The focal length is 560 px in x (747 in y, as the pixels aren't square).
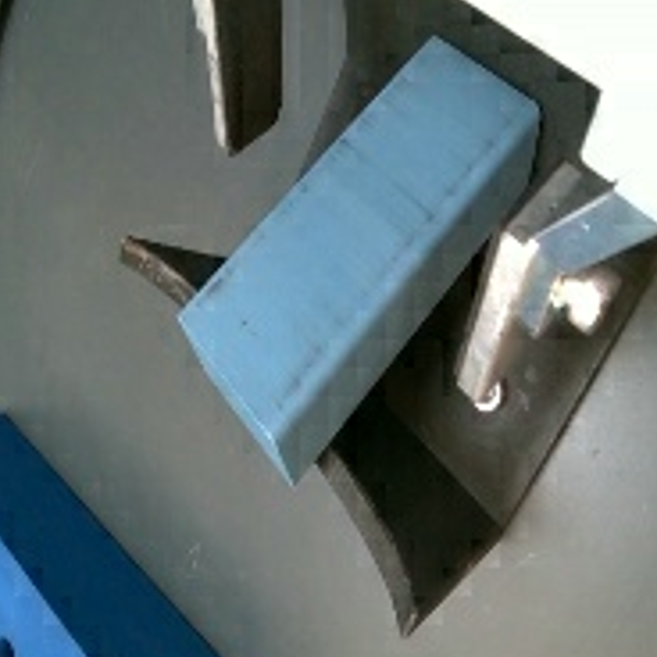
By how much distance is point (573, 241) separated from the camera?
0.326 ft

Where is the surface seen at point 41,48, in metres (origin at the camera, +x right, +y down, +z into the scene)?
(-0.173, -0.126, 0.333)

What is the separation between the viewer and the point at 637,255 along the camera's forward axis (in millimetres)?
157

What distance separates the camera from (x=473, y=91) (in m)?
0.16

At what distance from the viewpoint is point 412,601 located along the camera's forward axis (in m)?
0.12

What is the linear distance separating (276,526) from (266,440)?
10.8 cm

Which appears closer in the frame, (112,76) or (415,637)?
(415,637)

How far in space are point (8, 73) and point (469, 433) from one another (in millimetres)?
334

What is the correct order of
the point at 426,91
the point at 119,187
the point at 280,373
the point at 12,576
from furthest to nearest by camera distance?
the point at 119,187
the point at 12,576
the point at 426,91
the point at 280,373

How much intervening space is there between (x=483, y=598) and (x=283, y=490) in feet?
0.28

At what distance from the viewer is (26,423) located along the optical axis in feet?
1.09

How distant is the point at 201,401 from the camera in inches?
10.07

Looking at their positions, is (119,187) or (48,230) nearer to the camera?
(119,187)

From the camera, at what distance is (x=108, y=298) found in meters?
0.29

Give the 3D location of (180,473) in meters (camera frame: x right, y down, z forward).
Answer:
(-0.070, 0.051, 0.262)

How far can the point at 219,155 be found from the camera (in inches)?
10.01

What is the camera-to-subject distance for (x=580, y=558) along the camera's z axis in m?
0.17

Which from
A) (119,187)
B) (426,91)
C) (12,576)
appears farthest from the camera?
(119,187)

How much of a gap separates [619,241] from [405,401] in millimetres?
107

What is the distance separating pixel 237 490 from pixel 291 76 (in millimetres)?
135

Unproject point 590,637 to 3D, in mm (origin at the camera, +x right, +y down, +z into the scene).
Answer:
(80, 71, 169)

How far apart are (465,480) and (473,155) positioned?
0.08m
